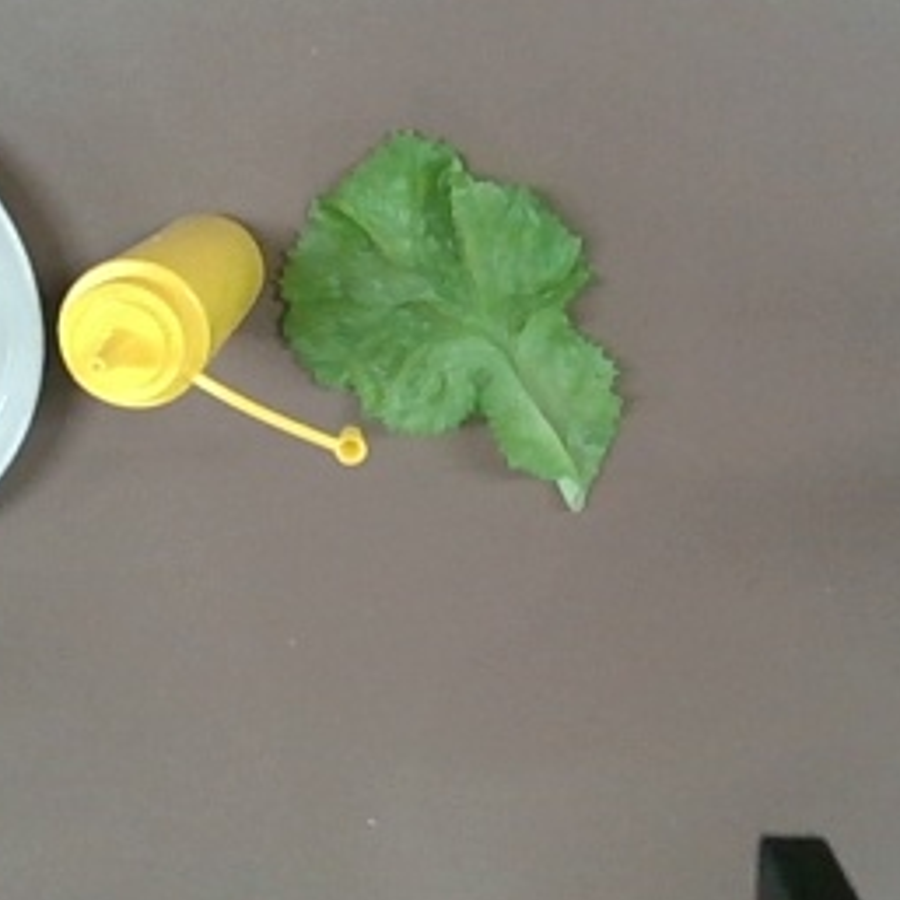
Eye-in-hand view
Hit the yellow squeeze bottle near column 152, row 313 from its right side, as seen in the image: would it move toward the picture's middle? no
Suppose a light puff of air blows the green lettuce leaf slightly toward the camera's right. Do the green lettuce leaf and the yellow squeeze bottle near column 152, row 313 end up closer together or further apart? further apart
